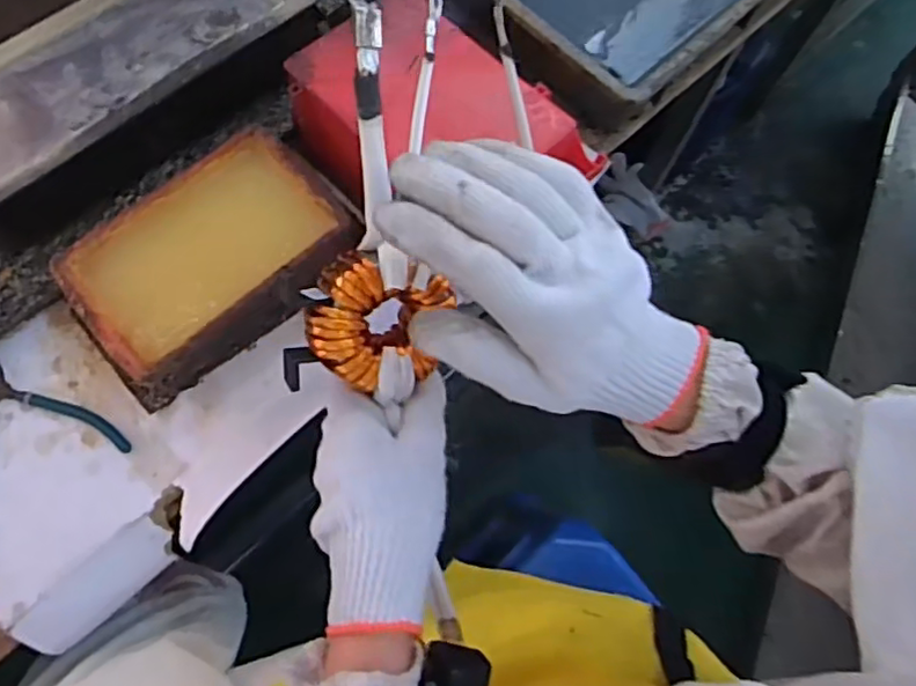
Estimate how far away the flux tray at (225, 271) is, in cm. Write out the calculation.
Edge pixels: (94, 342), (324, 178)
True span ≈ 23.1 cm
Span in the image = √((324 − 94)² + (342 − 178)²) = 282 px
Focal length ≈ 700 px
Distance = focal length × true span ÷ span in the image = 700 × 23.1 ÷ 282 = 57.3 cm
